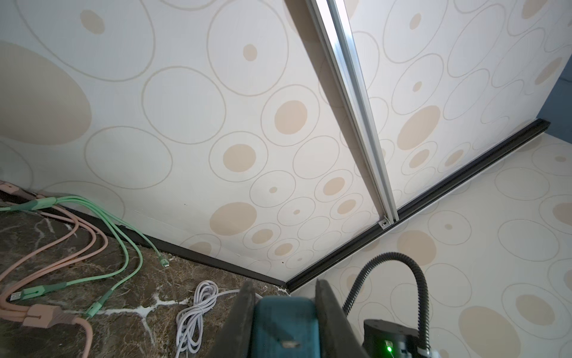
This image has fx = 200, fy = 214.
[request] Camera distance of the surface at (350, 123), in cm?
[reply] 38.4
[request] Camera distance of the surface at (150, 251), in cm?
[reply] 34.4
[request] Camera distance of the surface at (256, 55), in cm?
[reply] 26.2
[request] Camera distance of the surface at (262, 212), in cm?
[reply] 47.2
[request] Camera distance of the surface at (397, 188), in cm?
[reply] 60.1
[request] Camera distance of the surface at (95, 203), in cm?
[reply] 31.2
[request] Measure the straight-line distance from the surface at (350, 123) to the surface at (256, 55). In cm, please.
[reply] 21.0
